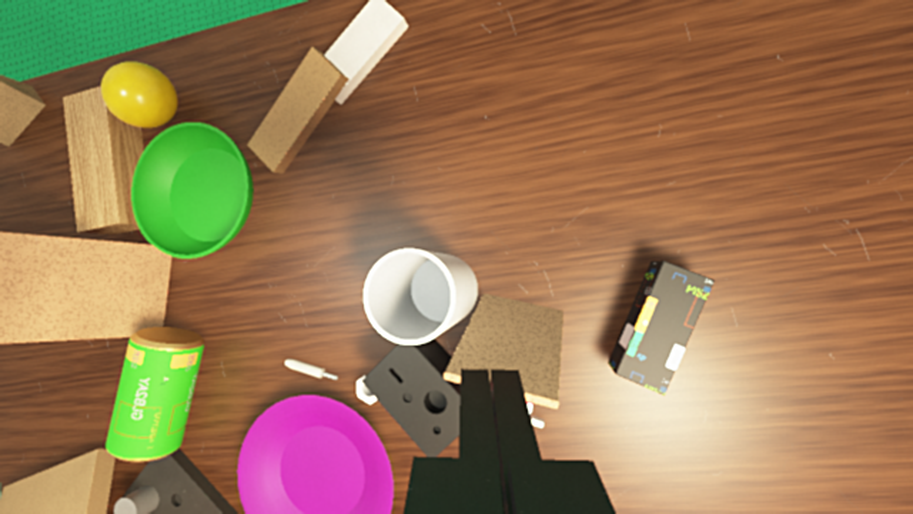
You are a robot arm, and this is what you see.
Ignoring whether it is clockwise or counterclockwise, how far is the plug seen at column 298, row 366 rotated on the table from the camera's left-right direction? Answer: 14 deg
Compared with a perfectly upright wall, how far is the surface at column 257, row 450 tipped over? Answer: 61 deg
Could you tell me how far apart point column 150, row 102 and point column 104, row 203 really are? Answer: 12 centimetres
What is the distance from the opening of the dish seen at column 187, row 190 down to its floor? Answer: 3 centimetres
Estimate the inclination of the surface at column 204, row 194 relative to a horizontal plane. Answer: 0 deg
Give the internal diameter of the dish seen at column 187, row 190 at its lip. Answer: 14 centimetres
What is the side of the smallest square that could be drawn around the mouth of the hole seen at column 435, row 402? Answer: 2 centimetres
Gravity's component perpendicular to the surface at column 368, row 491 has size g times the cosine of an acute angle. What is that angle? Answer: 24 deg
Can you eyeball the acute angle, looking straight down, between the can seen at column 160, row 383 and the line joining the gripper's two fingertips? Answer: 77 deg
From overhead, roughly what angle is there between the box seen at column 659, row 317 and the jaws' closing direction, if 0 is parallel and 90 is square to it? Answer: 69 deg
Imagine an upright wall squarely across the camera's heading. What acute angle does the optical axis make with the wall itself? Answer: 12 deg
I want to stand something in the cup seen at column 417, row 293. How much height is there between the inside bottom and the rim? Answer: 11 centimetres
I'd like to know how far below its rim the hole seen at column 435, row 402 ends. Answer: 2 centimetres
